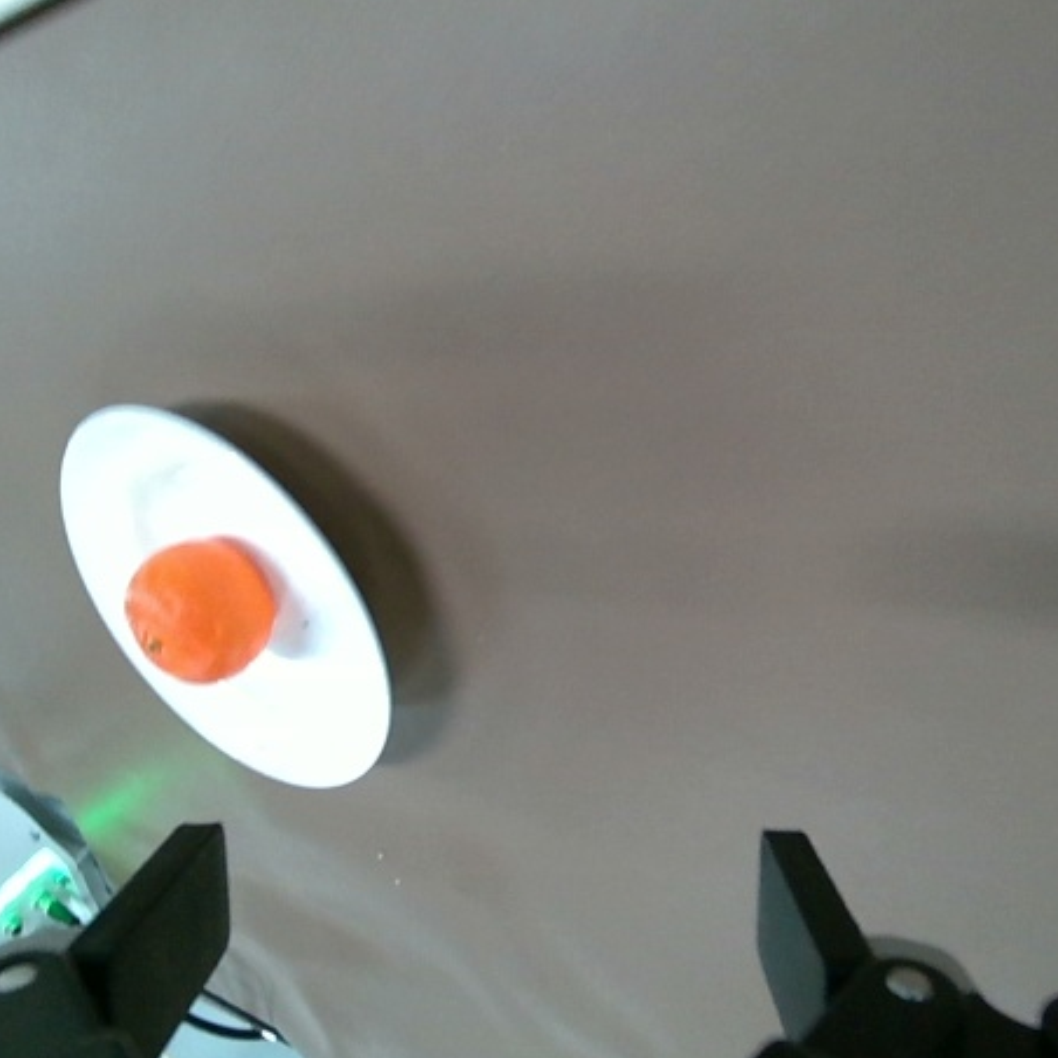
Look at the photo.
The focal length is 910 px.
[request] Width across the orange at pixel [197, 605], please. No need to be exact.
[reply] 7 cm.
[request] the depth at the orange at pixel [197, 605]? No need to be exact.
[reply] 44 cm.
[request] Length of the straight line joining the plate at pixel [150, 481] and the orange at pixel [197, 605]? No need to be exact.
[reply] 8 cm.
